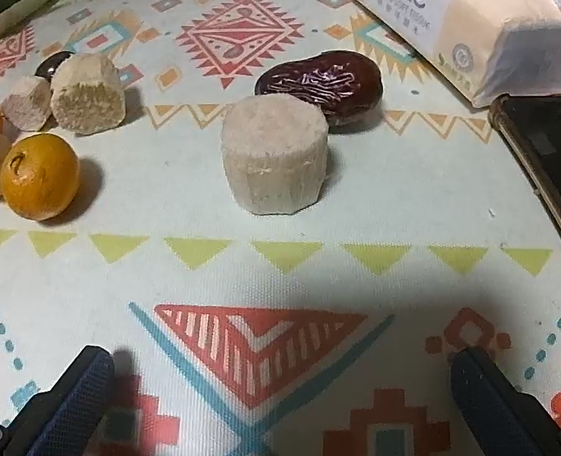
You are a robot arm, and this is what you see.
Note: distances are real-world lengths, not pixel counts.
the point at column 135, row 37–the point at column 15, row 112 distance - 92 millimeters
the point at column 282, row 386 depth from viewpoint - 111 millimeters
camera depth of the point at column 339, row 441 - 101 millimeters
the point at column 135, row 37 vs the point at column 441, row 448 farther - the point at column 135, row 37
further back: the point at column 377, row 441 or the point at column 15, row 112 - the point at column 15, row 112
